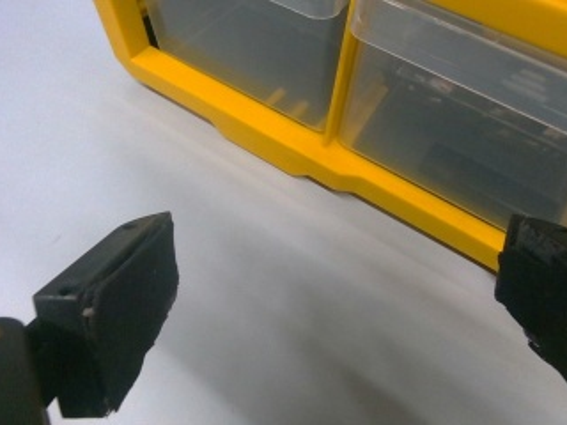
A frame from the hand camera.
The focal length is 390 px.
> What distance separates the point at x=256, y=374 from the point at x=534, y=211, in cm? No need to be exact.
Looks like 13 centimeters.
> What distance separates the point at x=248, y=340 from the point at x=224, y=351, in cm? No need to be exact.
Looks like 1 centimeter.
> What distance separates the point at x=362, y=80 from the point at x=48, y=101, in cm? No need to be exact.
Looks like 18 centimeters.
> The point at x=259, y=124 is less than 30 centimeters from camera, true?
yes
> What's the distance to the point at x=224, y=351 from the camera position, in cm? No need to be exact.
Roughly 16 centimeters.
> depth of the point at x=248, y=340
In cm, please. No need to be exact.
16 centimeters.
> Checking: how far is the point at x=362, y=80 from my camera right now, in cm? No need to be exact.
15 centimeters from the camera.
